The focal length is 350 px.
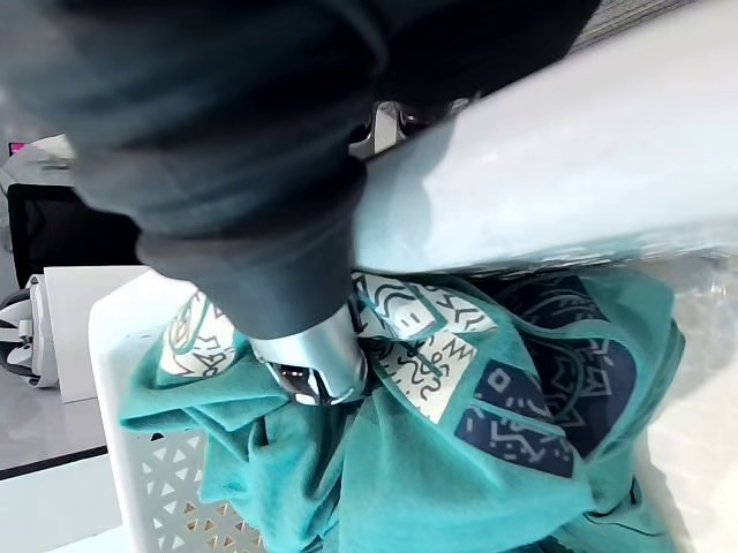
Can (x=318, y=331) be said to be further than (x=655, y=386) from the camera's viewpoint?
No

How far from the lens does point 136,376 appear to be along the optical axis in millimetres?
117

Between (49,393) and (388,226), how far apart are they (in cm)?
66.5

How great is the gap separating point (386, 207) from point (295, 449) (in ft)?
0.25

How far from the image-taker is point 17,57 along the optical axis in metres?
0.04

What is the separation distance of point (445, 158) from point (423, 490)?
0.247ft

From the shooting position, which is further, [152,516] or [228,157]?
[152,516]

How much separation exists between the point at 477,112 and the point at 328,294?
0.04 metres

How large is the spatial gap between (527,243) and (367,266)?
34mm

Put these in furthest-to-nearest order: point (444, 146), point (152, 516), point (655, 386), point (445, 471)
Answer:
point (152, 516)
point (655, 386)
point (445, 471)
point (444, 146)

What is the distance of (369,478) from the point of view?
0.296 feet

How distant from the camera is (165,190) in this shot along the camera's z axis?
5.4 cm

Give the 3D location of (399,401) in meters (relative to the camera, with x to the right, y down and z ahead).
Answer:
(0.010, 0.029, 0.088)

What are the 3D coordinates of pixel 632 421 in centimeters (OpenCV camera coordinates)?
(8.5, 4.1, 10.7)

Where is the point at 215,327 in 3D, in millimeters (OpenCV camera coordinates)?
(-40, 11, 97)

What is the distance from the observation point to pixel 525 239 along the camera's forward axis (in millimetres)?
67

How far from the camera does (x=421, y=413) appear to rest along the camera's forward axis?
0.277 feet

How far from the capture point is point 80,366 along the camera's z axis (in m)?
0.49

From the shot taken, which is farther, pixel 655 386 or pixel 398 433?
pixel 655 386

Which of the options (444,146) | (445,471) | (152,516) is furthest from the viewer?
(152,516)

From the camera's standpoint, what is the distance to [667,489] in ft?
0.45

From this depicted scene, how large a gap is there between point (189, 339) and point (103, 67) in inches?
3.00

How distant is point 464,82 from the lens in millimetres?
69
